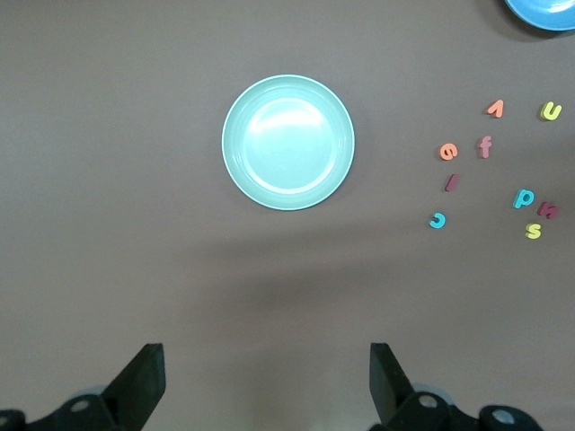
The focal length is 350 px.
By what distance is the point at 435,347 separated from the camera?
0.603 m

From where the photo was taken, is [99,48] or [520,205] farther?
[520,205]

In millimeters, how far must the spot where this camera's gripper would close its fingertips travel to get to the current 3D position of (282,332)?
454

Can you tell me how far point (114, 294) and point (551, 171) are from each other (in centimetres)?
74.2

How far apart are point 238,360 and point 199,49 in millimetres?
511

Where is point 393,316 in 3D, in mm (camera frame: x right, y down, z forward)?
(175, 166, 593)

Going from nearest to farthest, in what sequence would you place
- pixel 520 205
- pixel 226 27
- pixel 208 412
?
pixel 226 27, pixel 520 205, pixel 208 412

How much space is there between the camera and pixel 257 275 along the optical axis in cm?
58.0

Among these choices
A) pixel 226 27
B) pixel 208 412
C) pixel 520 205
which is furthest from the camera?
pixel 208 412

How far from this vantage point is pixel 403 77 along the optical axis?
52.3 centimetres

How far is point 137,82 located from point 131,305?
36.4 cm

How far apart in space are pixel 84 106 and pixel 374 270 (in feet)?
1.731

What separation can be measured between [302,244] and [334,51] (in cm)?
30.0

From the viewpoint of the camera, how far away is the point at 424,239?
22.37 inches

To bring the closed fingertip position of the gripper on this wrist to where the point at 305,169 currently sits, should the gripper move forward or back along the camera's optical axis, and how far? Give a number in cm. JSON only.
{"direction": "forward", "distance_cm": 37.6}

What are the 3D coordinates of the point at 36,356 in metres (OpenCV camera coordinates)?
(-0.448, 0.243, 0.609)

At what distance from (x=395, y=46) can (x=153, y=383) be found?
54.0cm

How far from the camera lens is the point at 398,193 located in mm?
555

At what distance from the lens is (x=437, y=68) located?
1.709ft

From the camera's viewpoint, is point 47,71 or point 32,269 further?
point 32,269

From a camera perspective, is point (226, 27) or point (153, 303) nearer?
point (226, 27)

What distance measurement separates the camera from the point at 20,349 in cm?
60.6

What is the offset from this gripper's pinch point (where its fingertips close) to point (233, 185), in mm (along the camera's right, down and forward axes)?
(-80, -116, 389)

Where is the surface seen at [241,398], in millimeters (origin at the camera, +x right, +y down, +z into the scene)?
(-88, 322, 623)

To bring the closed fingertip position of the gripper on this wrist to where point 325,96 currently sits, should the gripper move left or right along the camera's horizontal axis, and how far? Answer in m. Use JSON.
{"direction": "right", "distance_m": 0.062}

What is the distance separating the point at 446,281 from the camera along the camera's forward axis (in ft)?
1.906

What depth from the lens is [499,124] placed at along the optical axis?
535mm
